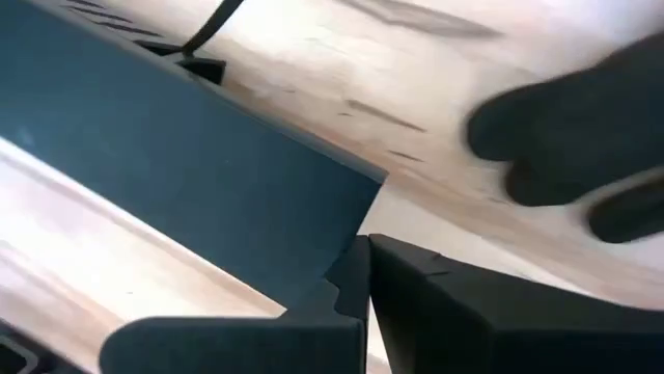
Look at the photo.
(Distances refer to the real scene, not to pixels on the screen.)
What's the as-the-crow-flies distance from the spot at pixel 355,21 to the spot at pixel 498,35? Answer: 57 mm.
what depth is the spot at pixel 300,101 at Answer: 155 mm.
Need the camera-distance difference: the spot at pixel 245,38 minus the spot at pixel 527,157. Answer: 35 mm.
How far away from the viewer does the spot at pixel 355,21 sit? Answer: 140 mm.
